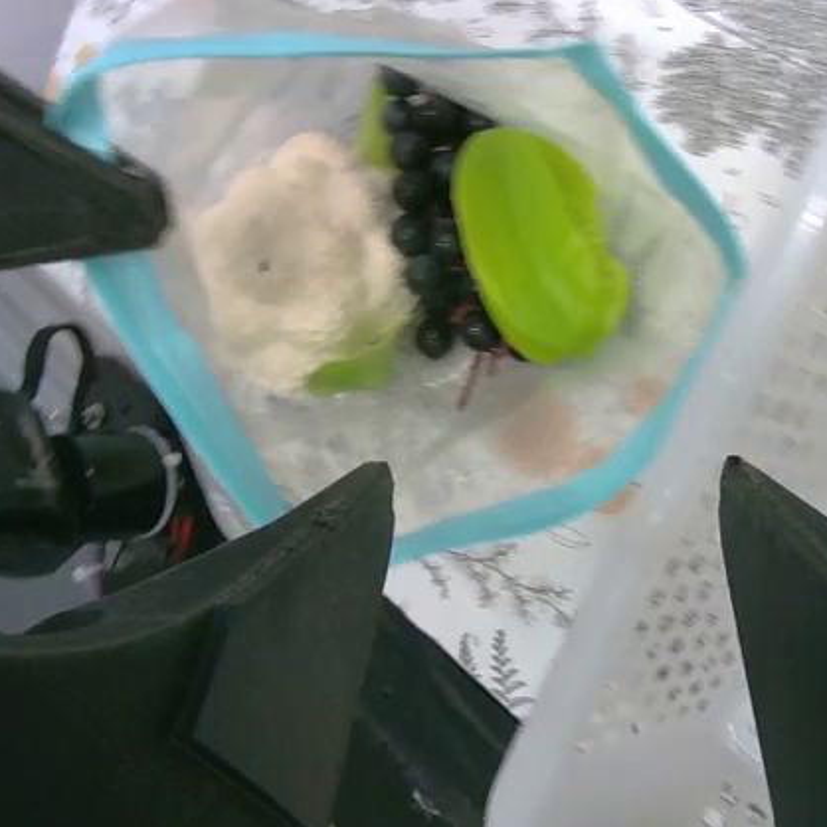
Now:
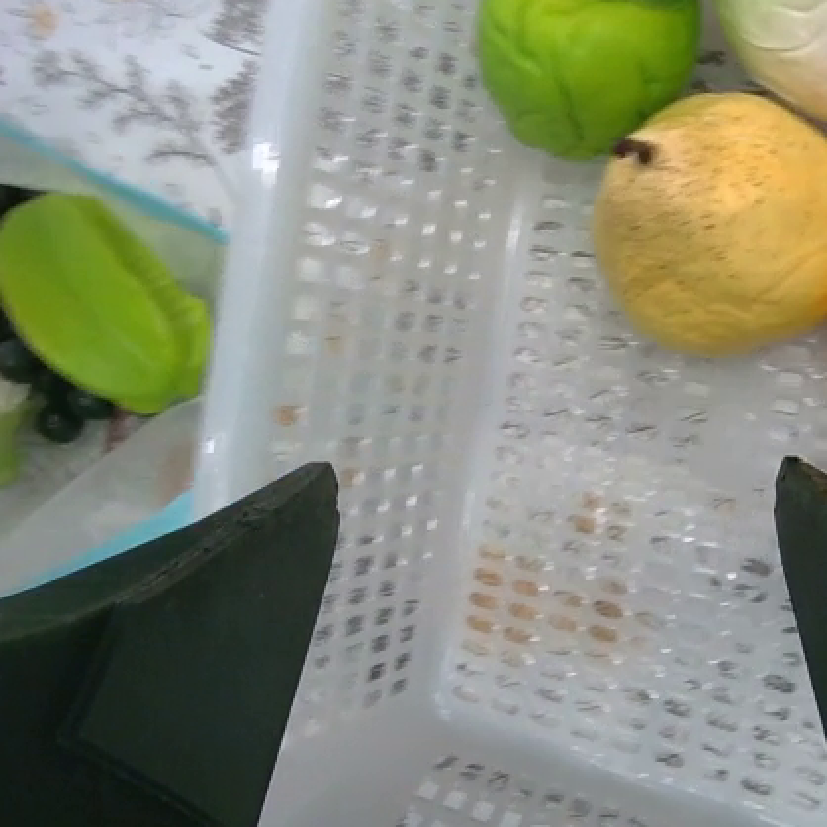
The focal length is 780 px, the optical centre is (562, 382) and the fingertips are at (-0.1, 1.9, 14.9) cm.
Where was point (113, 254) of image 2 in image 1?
[562, 200]
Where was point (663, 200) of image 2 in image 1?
out of view
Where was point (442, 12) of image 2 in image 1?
out of view
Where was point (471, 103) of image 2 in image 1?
out of view
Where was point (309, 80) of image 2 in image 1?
out of view
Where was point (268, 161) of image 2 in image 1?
out of view
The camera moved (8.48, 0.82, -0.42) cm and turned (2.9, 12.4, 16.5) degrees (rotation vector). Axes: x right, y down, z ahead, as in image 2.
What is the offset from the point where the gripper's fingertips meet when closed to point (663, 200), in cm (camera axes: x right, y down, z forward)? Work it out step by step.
In image 1: out of view, so can't triangulate
Depth by eye ~ 19.2 cm
Right of the camera = (x - centre x) * depth / focal length = (663 - 562) * 19.2 / 780 = 2.5 cm
Down from the camera = (y - centre y) * depth / focal length = (200 - 382) * 19.2 / 780 = -4.5 cm
From the fingertips = (right, down, depth) - fingertips = (2.5, -4.5, 19.2) - (-0.1, 1.9, 14.9) = (2.6, -6.4, 4.3) cm
Would the fingertips close on that exact spot? no
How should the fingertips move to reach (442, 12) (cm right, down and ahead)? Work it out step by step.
In image 1: out of view, so can't triangulate
Depth by eye ~ 24.5 cm
Right of the camera = (x - centre x) * depth / focal length = (442 - 562) * 24.5 / 780 = -3.8 cm
Down from the camera = (y - centre y) * depth / focal length = (12 - 382) * 24.5 / 780 = -11.6 cm
From the fingertips = (right, down, depth) - fingertips = (-3.8, -11.6, 24.5) - (-0.1, 1.9, 14.9) = (-3.7, -13.5, 9.6) cm
Would the fingertips close on that exact spot? no
